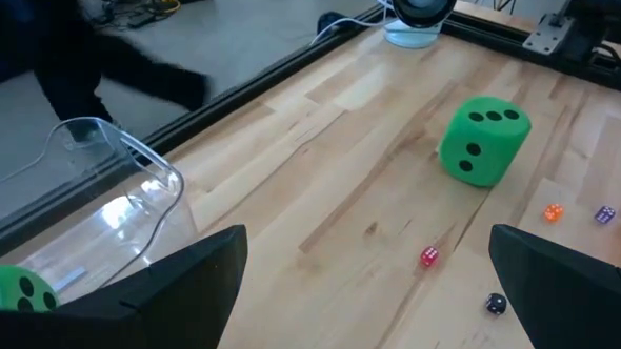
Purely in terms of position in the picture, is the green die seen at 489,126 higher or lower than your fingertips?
The green die seen at 489,126 is higher in the picture.

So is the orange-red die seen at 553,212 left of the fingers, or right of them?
It's right for the orange-red die seen at 553,212.

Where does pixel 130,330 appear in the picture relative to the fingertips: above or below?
In the picture, pixel 130,330 is below the fingertips.

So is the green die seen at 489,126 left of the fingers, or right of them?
It's right for the green die seen at 489,126.

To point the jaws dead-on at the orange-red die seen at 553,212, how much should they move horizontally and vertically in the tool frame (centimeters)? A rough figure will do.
Move the gripper 23 centimeters right and 11 centimeters down.

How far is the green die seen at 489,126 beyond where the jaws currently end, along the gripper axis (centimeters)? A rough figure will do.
27 centimeters forward.

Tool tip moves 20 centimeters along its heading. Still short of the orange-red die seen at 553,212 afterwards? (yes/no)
Yes.

